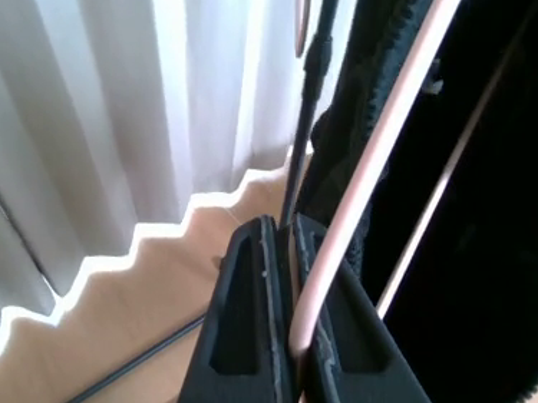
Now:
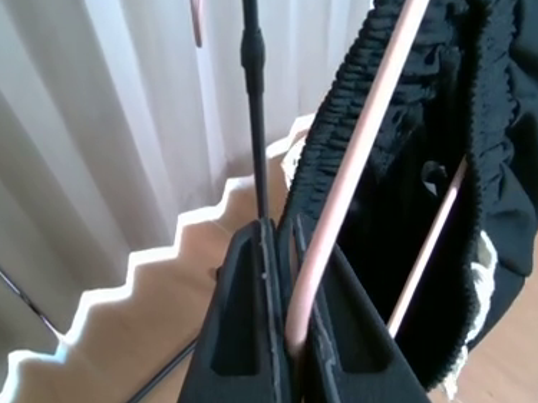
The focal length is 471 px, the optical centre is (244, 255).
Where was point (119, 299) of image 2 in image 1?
[121, 269]
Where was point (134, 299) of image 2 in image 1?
[135, 271]
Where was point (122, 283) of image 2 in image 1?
[125, 253]
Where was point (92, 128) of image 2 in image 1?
[127, 94]
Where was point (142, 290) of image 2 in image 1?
[144, 264]
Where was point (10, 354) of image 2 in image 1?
[4, 309]
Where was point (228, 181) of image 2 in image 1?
[248, 171]
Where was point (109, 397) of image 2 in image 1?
[94, 366]
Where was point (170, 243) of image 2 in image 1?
[178, 221]
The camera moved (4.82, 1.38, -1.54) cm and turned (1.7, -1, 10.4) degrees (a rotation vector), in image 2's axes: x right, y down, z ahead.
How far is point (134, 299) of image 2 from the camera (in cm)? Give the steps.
Match in image 1: (135, 271)
Lens distortion: small
Without the rotation = (135, 271) rotated by (-1.7, 1, -10.4) degrees = (149, 303)
Shift in x = 149 - 134 = 15 px
Pixels from centre = 149 - 244 = -95 px
Depth = (focal length * move right - pixels from centre * move ahead) / shift = (471 * 4.82 - (-95) * (-1.54)) / 15 = (2270.22 - 146.3) / 15 = 2123.92 / 15 = 141.6 cm
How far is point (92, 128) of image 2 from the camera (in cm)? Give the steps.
Match in image 1: (127, 94)
Lens distortion: small
Without the rotation = (127, 94) rotated by (-1.7, 1, -10.4) degrees = (111, 133)
Shift in x = 111 - 92 = 19 px
Pixels from centre = 111 - 244 = -133 px
Depth = (focal length * move right - pixels from centre * move ahead) / shift = (471 * 4.82 - (-133) * (-1.54)) / 19 = (2270.22 - 204.82) / 19 = 2065.4 / 19 = 108.7 cm
